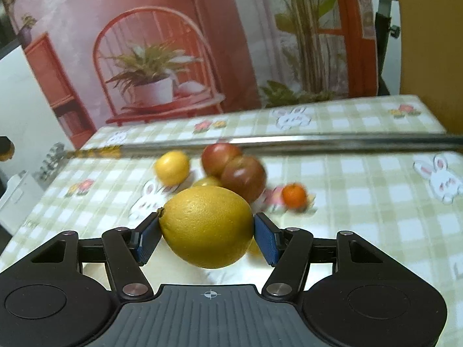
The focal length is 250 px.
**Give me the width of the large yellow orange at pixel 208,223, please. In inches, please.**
The physical width of the large yellow orange at pixel 208,223 comes out to 2.1 in.

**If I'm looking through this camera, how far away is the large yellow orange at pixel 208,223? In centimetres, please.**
The large yellow orange at pixel 208,223 sits 12.3 cm from the camera.

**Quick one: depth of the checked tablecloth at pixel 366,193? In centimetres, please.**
Relative to the camera, the checked tablecloth at pixel 366,193 sits at a depth of 28.2 cm.

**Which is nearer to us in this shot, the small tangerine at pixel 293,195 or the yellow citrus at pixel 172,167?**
Looking at the small tangerine at pixel 293,195 and the yellow citrus at pixel 172,167, the camera sits closer to the small tangerine.

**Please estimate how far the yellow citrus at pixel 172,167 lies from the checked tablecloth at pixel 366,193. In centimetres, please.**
Straight-line distance, the yellow citrus at pixel 172,167 to the checked tablecloth at pixel 366,193: 29.7 cm.

